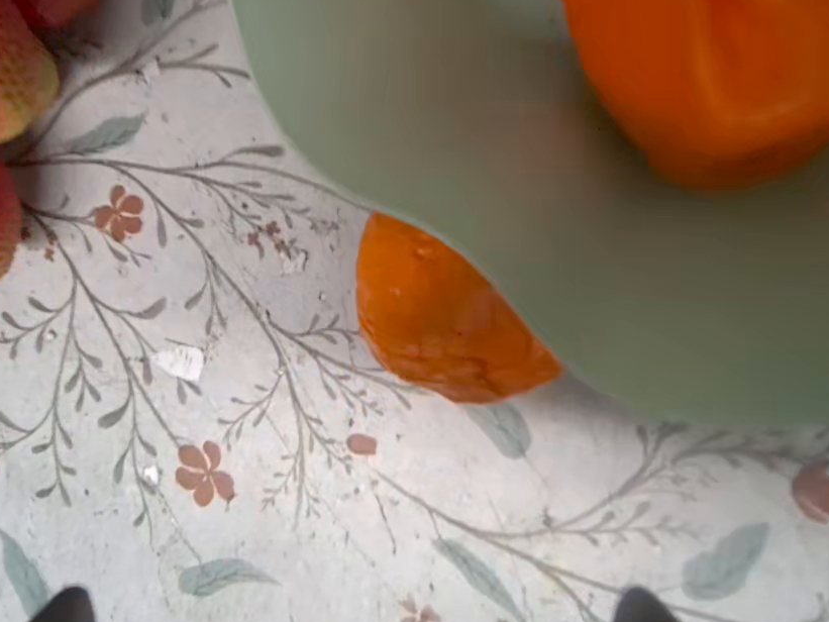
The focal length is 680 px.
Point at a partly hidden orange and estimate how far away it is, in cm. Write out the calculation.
Location: (433, 322)
Opposite edges: (359, 248), (509, 397)
Size in the image = √((509 - 359)² + (397 - 248)²) = 211 px
Real size ≈ 4.2 cm
Distance from the camera = focal length × real size / size in the image = 680 × 4.2 / 211 = 13.5 cm
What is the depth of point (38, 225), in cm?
20.6
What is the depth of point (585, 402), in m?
0.17
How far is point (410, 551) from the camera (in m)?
0.18
